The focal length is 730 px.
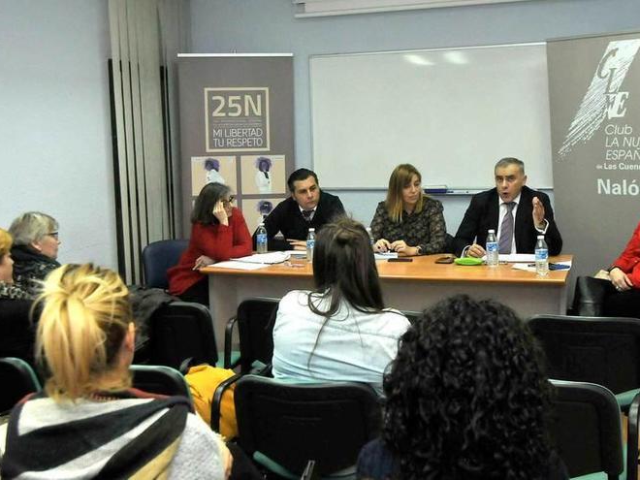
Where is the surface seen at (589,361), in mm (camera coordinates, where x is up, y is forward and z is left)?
(-475, 2897, -1052)

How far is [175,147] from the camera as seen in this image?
6.37 metres

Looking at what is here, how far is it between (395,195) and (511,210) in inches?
30.0

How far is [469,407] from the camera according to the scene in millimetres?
1125

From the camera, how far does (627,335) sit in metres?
2.81

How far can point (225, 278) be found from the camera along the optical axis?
4371 millimetres

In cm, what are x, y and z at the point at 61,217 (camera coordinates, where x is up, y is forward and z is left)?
(16, 502, 182)

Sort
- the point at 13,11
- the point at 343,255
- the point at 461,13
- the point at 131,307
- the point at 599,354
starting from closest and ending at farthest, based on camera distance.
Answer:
the point at 131,307
the point at 343,255
the point at 599,354
the point at 13,11
the point at 461,13

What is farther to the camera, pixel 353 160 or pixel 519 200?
pixel 353 160

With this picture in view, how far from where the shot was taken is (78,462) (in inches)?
49.6

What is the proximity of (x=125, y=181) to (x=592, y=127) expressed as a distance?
345cm

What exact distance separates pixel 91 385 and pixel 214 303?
3080mm

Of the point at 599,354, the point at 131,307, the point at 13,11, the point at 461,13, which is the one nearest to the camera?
the point at 131,307

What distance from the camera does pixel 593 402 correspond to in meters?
2.05

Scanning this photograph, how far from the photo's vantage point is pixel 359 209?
639cm

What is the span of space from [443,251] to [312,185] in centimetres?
100

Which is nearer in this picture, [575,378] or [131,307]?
[131,307]

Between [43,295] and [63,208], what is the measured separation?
12.9ft

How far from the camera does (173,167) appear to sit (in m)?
6.38

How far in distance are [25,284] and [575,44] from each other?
159 inches

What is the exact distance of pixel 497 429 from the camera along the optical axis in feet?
3.68

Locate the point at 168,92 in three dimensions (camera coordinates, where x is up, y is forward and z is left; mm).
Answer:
(1288, 6276, 1326)

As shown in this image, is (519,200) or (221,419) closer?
(221,419)
